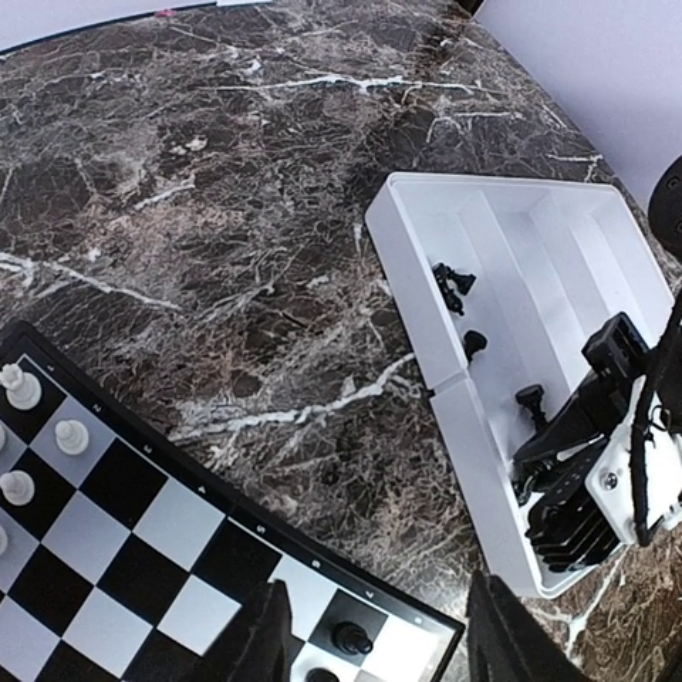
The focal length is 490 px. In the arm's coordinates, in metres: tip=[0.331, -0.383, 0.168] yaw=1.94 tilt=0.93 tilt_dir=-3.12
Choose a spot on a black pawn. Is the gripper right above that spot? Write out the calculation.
Black pawn: at (350, 638)
Going straight down, the gripper lands at: (255, 573)
Offset right in the image ≈ 0.043 m
Offset up in the image ≈ -0.031 m
Image right, in the arm's axes = (cos(yaw), sin(yaw)) = (cos(1.94), sin(1.94)) = (-0.361, 0.933)
Image up, in the arm's axes = (-sin(yaw), cos(yaw)) = (-0.933, -0.361)
Move = offset right × image right + offset up × image up = 0.043 × (-0.361, 0.933) + (-0.031) × (-0.933, -0.361) = (0.013, 0.051) m
New position = tip + move = (0.331, -0.383) + (0.013, 0.051) = (0.344, -0.332) m
Length of the move = √(0.013² + 0.051²) = 0.053 m
Lined up (within 0.02 m)? 0.053 ≥ 0.02, so no
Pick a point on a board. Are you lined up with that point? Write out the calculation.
Board: at (132, 557)
Going straight down, the gripper lands at: (255, 573)
Offset right in the image ≈ -0.060 m
Offset up in the image ≈ 0.004 m
Image right, in the arm's axes = (cos(yaw), sin(yaw)) = (cos(1.94), sin(1.94)) = (-0.361, 0.933)
Image up, in the arm's axes = (-sin(yaw), cos(yaw)) = (-0.933, -0.361)
Move = offset right × image right + offset up × image up = -0.060 × (-0.361, 0.933) + 0.004 × (-0.933, -0.361) = (0.018, -0.057) m
New position = tip + move = (0.331, -0.383) + (0.018, -0.057) = (0.349, -0.440) m
Length of the move = √(0.018² + (-0.057)²) = 0.060 m
Lined up (within 0.02 m)? 0.060 ≥ 0.02, so no
